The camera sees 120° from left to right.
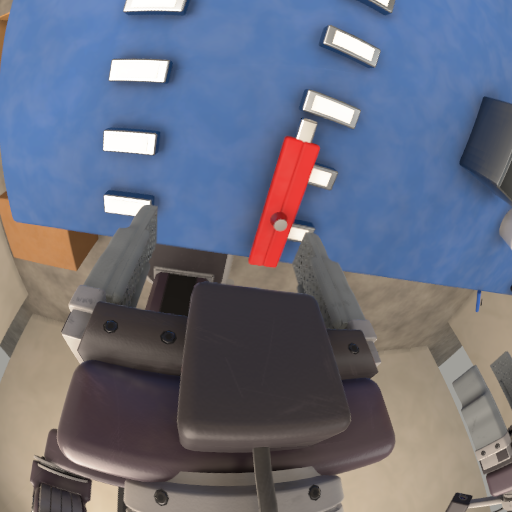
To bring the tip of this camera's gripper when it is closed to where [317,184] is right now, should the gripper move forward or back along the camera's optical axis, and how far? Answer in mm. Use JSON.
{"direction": "forward", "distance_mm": 132}

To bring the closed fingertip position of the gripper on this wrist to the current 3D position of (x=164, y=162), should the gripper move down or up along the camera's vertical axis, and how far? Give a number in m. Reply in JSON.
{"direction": "up", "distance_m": 0.102}

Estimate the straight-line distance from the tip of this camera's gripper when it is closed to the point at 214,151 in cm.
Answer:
16.2

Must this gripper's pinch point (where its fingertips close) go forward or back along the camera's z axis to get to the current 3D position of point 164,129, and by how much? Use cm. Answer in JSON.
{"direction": "forward", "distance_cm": 8.9}

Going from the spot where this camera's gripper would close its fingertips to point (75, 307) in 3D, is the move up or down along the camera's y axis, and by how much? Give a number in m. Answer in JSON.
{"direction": "down", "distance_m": 0.031}

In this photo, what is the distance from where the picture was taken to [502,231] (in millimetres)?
374

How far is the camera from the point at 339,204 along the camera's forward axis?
328mm

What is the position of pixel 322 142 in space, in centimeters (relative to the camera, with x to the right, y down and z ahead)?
(8.2, -14.0, 27.2)

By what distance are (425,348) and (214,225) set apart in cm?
320.8

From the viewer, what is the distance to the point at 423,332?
2169mm

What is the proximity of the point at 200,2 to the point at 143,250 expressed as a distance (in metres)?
0.271

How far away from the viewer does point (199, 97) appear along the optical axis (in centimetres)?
22.8

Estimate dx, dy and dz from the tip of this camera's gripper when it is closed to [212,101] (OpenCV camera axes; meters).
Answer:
(-0.032, -0.160, 0.076)

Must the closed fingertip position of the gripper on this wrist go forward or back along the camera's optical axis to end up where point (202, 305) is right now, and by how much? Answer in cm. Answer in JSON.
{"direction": "back", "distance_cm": 10.7}

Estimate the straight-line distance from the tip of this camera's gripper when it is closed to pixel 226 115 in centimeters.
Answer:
17.2

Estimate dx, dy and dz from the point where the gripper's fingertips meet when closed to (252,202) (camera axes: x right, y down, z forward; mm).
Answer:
(12, -58, 159)

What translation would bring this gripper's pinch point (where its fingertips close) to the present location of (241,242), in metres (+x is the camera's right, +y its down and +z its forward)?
(-0.004, -0.007, 0.197)

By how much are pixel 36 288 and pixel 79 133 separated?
1.864 m

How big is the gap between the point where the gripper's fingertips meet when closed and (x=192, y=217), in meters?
0.183

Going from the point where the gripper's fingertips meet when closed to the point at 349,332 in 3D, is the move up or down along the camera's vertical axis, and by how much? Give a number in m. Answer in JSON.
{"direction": "down", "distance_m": 0.041}
